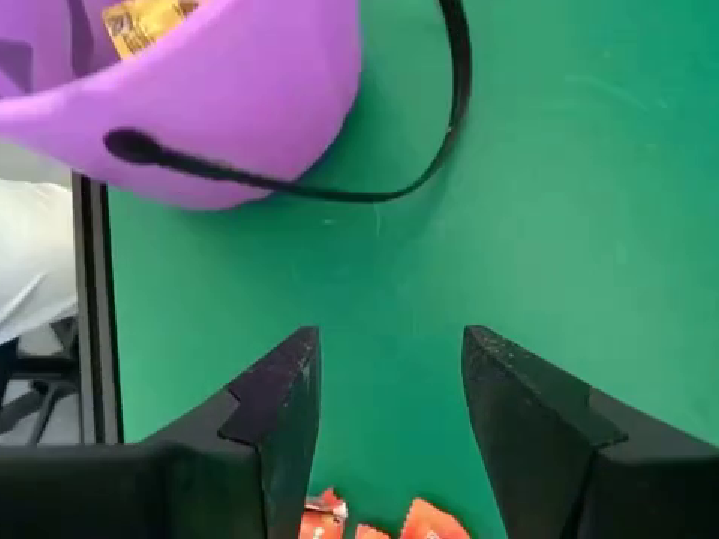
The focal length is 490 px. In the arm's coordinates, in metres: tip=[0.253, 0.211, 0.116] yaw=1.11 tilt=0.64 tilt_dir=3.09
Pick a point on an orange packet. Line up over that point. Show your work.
Orange packet: at (427, 517)
Where the gripper would land: (443, 363)
Offset right in the picture ≈ -0.009 m
Offset up in the picture ≈ -0.063 m
Picture right, in the arm's axes = (cos(yaw), sin(yaw)) = (cos(1.11), sin(1.11)) = (0.445, 0.896)
Picture up, in the arm's axes = (-sin(yaw), cos(yaw)) = (-0.896, 0.445)
Move = offset right × picture right + offset up × picture up = -0.009 × (0.445, 0.896) + (-0.063) × (-0.896, 0.445) = (0.052, -0.036) m
New position = tip + move = (0.253, 0.211) + (0.052, -0.036) = (0.305, 0.175) m
Distance to move = √(0.052² + (-0.036)²) = 0.063 m
Lined up already (within 0.02 m)? 0.063 ≥ 0.02, so no
